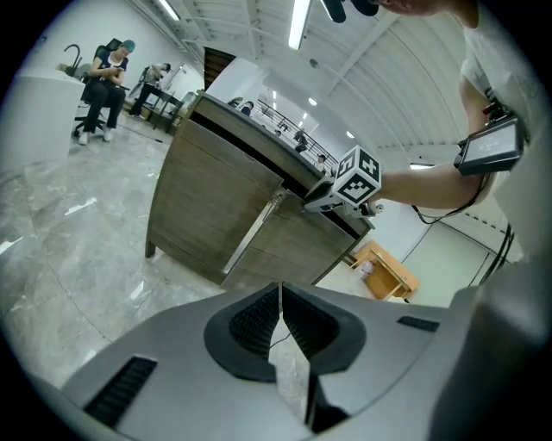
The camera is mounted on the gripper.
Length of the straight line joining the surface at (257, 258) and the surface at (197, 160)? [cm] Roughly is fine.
Approximately 40 cm

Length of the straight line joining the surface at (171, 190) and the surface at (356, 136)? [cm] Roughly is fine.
Approximately 387 cm

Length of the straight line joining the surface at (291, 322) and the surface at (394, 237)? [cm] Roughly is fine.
Approximately 445 cm

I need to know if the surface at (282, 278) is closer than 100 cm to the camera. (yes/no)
Yes

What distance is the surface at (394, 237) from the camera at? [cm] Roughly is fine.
Approximately 301 cm

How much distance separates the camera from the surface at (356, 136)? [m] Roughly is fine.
Approximately 2.70 m

